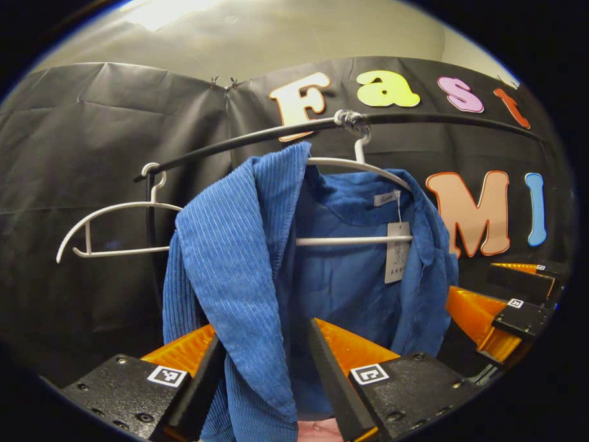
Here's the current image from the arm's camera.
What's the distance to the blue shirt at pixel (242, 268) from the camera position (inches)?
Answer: 5.1
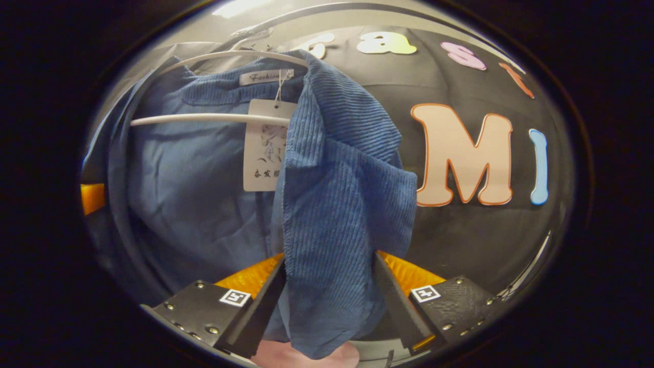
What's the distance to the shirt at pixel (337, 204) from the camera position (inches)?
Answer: 4.2
